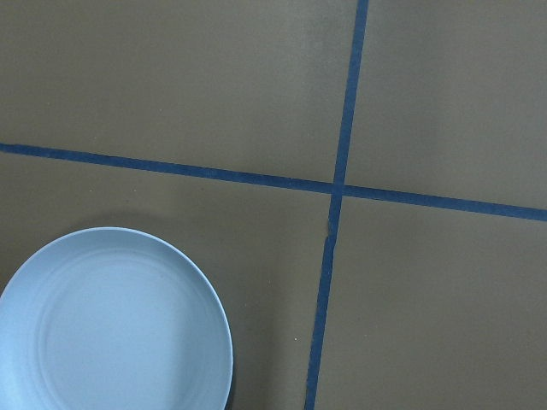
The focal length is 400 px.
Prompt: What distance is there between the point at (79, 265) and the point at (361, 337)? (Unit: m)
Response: 0.272

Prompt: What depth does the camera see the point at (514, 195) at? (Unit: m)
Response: 0.354

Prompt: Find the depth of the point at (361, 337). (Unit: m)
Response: 0.359

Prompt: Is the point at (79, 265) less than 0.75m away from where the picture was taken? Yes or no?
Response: Yes

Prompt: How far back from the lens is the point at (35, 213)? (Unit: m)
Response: 0.395

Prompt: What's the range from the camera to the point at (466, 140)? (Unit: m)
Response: 0.360

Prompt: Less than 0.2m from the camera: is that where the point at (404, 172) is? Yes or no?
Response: No

